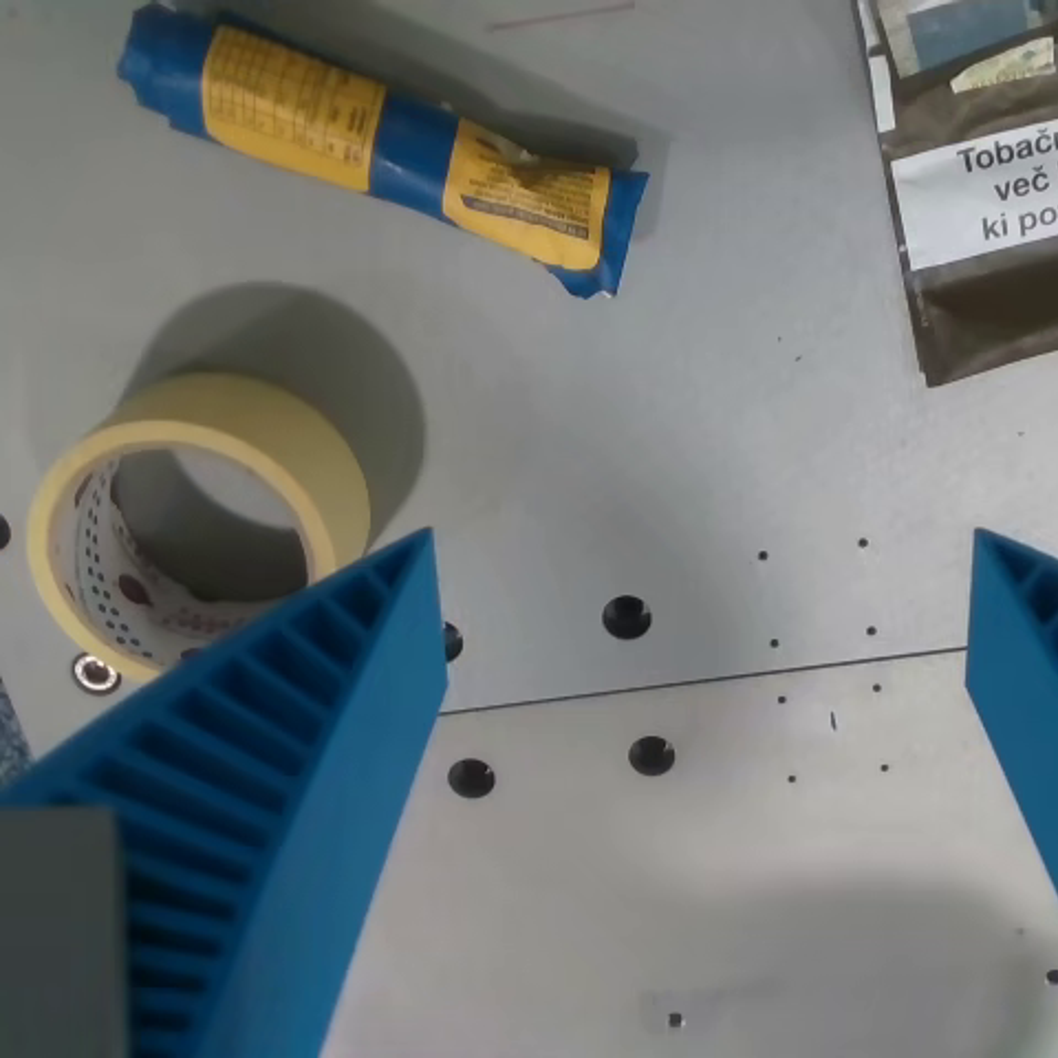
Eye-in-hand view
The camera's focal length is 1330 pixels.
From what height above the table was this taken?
0.431 meters.
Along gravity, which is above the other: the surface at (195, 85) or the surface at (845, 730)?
The surface at (195, 85).
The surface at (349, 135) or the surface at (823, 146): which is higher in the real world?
The surface at (349, 135).
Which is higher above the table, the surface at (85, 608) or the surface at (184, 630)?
The surface at (85, 608).
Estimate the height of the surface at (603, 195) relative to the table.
0.024 meters.
